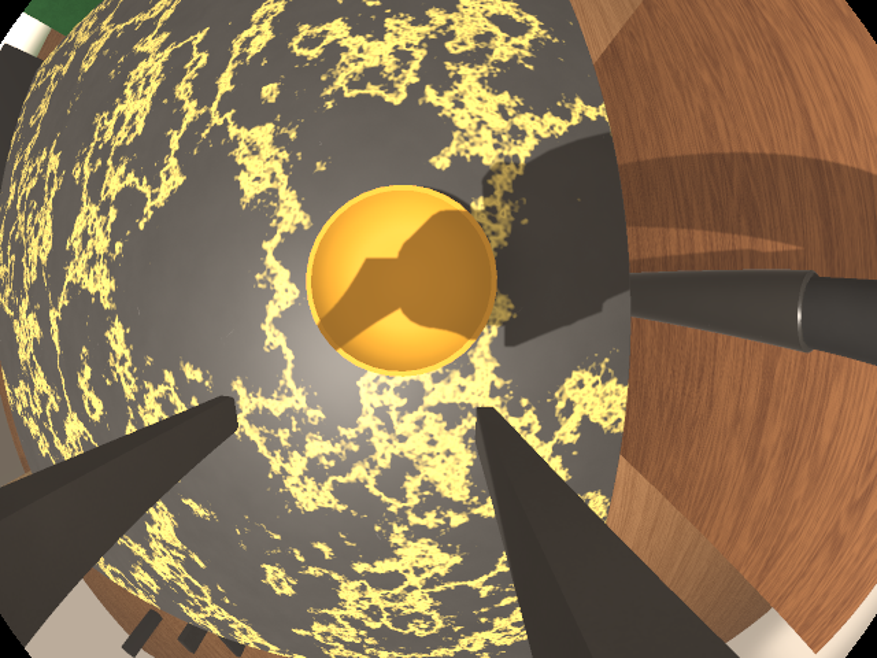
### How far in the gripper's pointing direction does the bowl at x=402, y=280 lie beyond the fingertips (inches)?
3.3 in

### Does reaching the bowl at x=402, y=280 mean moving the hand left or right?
Right

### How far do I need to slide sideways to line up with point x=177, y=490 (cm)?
Left by 21.3 cm

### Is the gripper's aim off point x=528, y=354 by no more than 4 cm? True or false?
False

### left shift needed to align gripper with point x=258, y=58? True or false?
True

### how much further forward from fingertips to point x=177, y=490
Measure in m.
0.093 m

